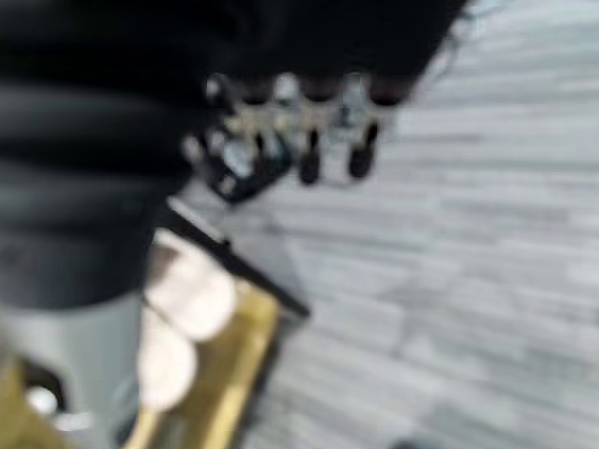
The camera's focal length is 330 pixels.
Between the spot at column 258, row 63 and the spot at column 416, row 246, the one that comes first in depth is the spot at column 258, row 63.
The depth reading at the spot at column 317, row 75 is 107 mm.
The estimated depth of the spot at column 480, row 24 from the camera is 945 mm.
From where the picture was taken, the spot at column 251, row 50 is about 88 mm away.
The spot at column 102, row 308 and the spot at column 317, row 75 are 93 mm apart.
